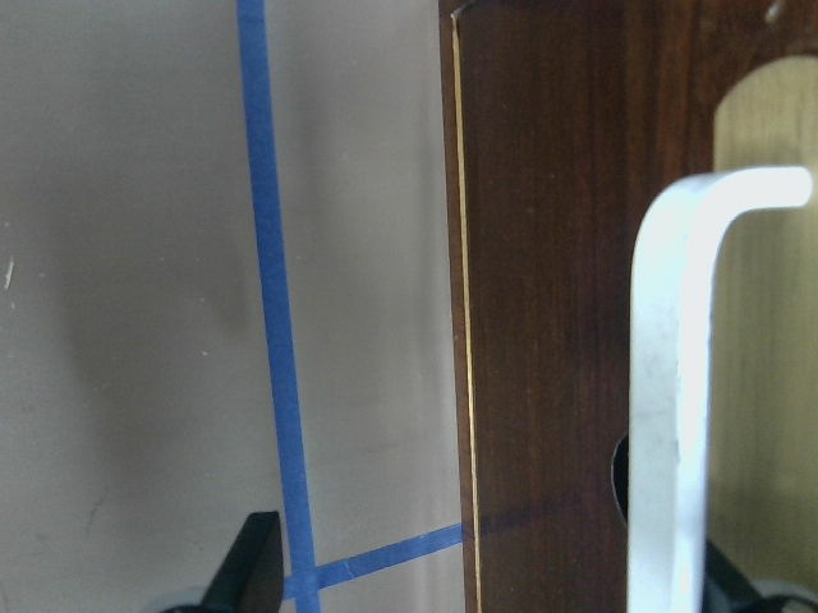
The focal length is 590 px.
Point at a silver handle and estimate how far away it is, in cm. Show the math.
Pixel: (665, 382)
Opposite edges: (627, 580), (736, 172)
Span in the image = √((736 - 627)² + (580 - 172)²) = 422 px
Physical span ≈ 9.0 cm
Distance from the camera = focal length · physical span / span in the image = 590 · 9.0 / 422 = 12.6 cm
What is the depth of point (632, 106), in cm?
16.6
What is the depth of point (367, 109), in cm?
24.0
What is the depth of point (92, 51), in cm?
19.7
